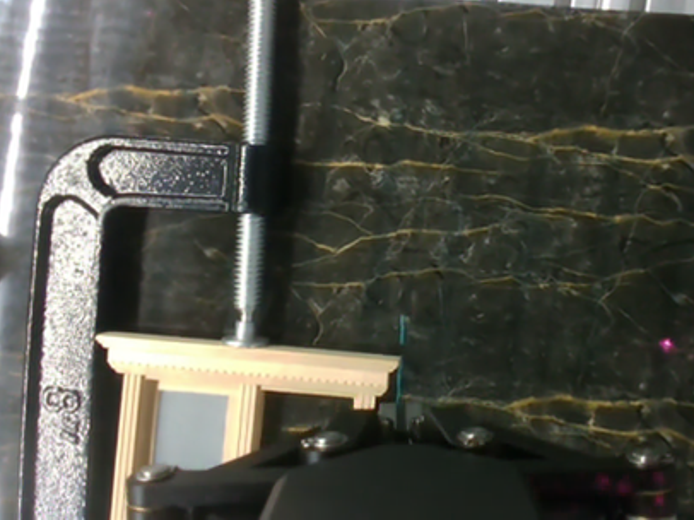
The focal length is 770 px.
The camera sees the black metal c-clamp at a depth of 42.0 cm.
